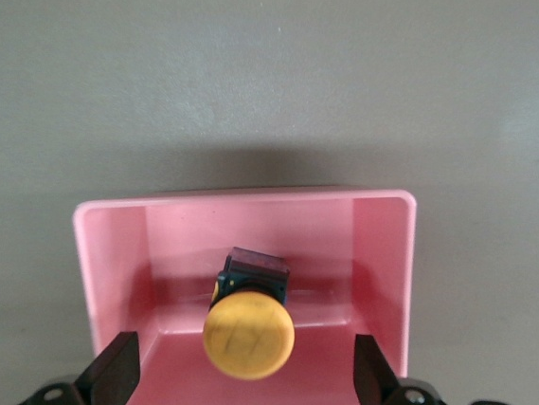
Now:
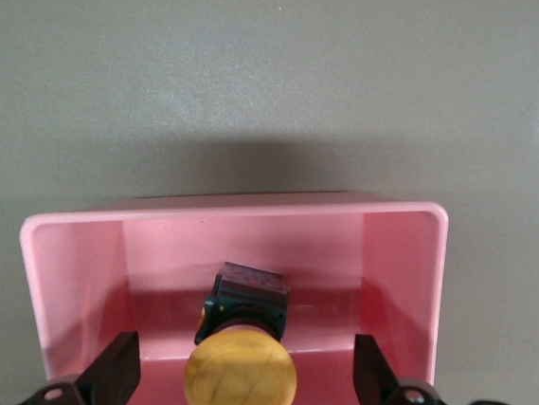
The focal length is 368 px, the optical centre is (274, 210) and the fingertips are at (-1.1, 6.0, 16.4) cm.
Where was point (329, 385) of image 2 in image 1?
[323, 350]
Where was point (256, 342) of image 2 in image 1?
[261, 302]
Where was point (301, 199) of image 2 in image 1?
[298, 189]
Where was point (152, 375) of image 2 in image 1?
[172, 345]
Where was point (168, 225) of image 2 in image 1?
[184, 215]
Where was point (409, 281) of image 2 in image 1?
[388, 259]
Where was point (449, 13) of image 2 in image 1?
[424, 31]
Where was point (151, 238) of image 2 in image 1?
[169, 226]
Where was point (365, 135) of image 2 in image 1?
[353, 136]
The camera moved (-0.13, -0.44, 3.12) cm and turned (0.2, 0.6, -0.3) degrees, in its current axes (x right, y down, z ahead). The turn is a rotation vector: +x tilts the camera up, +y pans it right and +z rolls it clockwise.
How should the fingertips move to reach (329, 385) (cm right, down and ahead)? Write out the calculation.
Same point in image 1: (323, 350)
Lens distortion: small
With the camera's turn undone = (323, 350) rotated by (-0.2, -0.6, 0.3) degrees = (318, 352)
Shift in y = 352 - 385 = -33 px
Pixels from centre = 352 - 210 = 142 px
Depth = (focal length · move down - pixels from centre · move ahead) / shift = (368 · (-0.44) - 142 · 3.12) / (-33) = (-161.92 - 443.04) / (-33) = -604.96 / (-33) = 18.3 cm
Right of the camera = (x - centre x) · depth / focal length = (329 - 274) · 18.3 / 368 = 2.7 cm
Down from the camera = (y - centre y) · depth / focal length = (385 - 210) · 18.3 / 368 = 8.7 cm
From the fingertips = (right, down, depth) - fingertips = (2.7, 8.7, 18.3) - (-1.1, 6.0, 16.4) = (3.8, 2.7, 1.9) cm
Between the fingers? no
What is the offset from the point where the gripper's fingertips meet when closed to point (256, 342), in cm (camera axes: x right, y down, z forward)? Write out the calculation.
Same point in image 1: (261, 302)
Lens distortion: small
With the camera's turn undone = (261, 302) rotated by (-0.2, -0.6, 0.3) degrees = (257, 303)
Shift in y = 303 - 342 = -39 px
Pixels from centre = 303 - 210 = 93 px
Depth = (focal length · move down - pixels from centre · move ahead) / shift = (368 · (-0.44) - 93 · 3.12) / (-39) = (-161.92 - 290.16) / (-39) = -452.08 / (-39) = 11.6 cm
Right of the camera = (x - centre x) · depth / focal length = (256 - 274) · 11.6 / 368 = -0.6 cm
Down from the camera = (y - centre y) · depth / focal length = (342 - 210) · 11.6 / 368 = 4.2 cm
From the fingertips = (right, down, depth) - fingertips = (-0.6, 4.2, 11.6) - (-1.1, 6.0, 16.4) = (0.5, -1.8, -4.8) cm
Between the fingers? no
